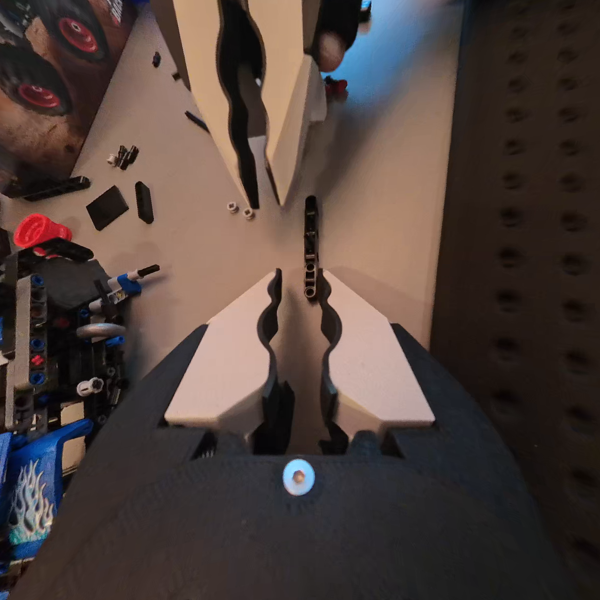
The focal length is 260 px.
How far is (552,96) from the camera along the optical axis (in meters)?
0.138

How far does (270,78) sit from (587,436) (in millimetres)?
195

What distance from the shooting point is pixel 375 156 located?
6.96 inches

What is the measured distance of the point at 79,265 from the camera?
16.5cm

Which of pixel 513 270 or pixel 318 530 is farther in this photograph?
pixel 513 270

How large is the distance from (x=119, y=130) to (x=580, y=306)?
37.3 centimetres

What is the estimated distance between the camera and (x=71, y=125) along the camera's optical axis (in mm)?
249

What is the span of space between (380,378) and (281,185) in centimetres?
11.2

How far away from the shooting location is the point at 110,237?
21.2 cm

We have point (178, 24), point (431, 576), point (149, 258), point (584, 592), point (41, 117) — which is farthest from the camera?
point (41, 117)

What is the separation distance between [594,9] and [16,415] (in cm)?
36.8

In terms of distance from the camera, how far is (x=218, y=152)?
8.39 inches

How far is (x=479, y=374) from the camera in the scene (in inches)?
4.31

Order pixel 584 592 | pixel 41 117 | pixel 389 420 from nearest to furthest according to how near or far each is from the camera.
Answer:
pixel 389 420 < pixel 584 592 < pixel 41 117

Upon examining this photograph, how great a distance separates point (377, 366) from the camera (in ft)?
0.253

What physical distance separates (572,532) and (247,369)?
125mm

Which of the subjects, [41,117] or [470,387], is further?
[41,117]

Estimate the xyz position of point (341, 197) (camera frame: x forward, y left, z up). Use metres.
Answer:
(0.174, -0.029, 0.070)

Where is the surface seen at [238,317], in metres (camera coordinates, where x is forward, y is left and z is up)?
(0.097, 0.023, -0.007)

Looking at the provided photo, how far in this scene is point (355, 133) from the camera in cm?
18.6

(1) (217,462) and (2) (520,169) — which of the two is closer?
(1) (217,462)

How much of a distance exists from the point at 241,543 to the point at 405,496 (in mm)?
29

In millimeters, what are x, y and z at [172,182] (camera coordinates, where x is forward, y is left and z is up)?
(216, 106, 99)
